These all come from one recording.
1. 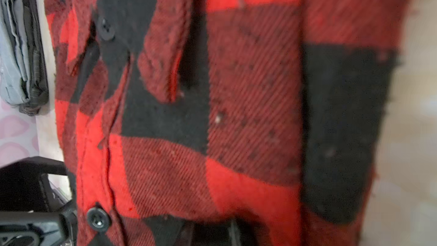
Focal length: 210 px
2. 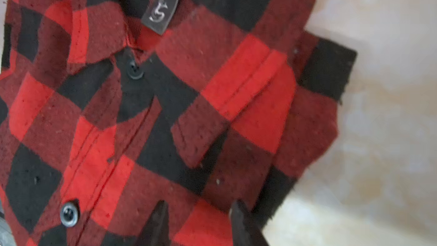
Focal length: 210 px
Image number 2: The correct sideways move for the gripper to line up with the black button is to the left.
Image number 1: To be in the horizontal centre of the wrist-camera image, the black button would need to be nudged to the right.
